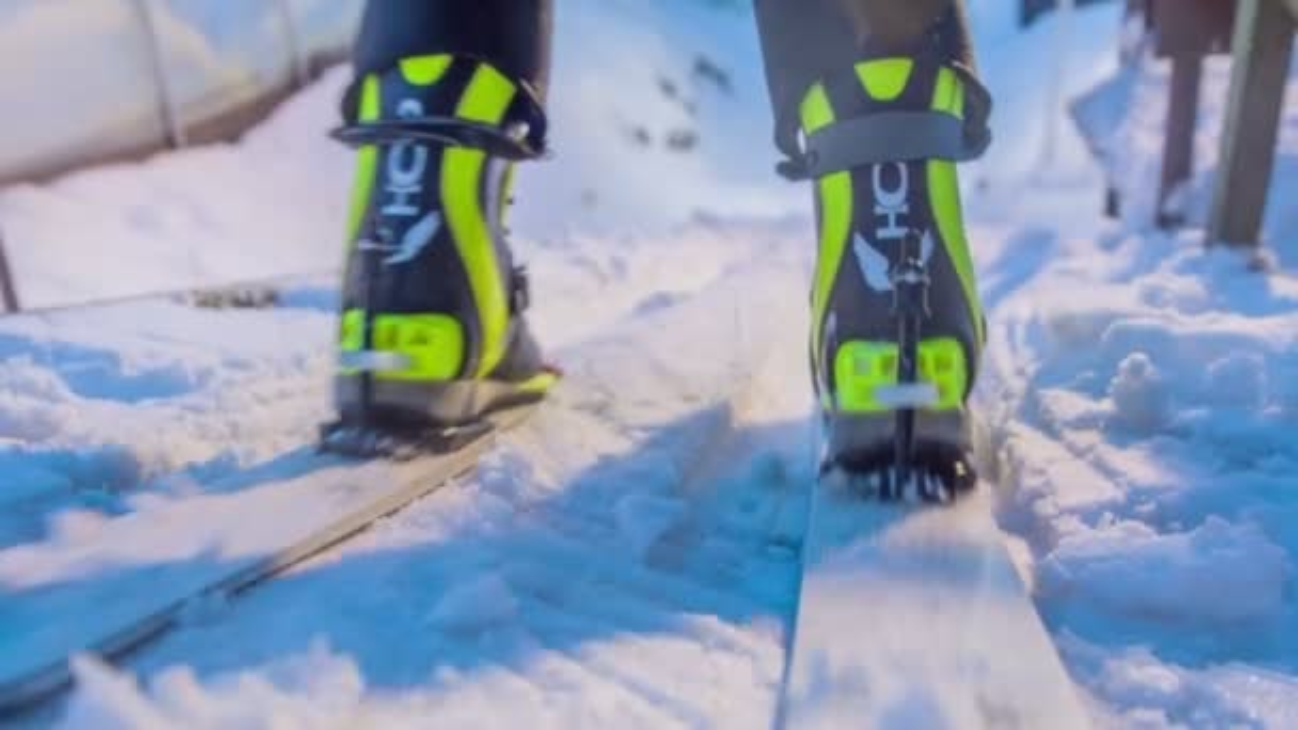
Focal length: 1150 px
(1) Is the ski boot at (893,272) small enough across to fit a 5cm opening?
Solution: no
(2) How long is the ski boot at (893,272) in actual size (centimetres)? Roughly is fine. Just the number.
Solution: 28
